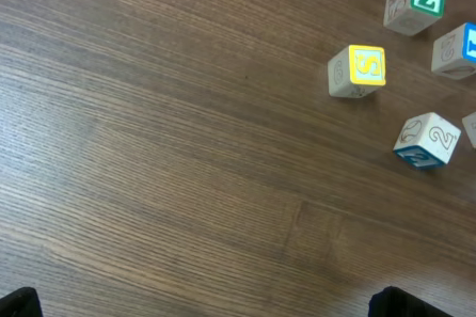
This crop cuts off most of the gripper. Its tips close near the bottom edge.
Projected onto the approach axis, the distance from the fingertips to the blue-faced cube located at (428,138) comes to 17.8 cm.
The planar move that aligns the end effector with the yellow-faced cube located at (357,69) is 10.5 cm right and 3.6 cm up.
The sideways correction needed to align the end effector with the blue-faced cube located at (428,138) is 16.3 cm right.
Along the gripper's pointing direction, the yellow-faced cube located at (357,69) lies ahead of the fingertips by 19.2 cm.
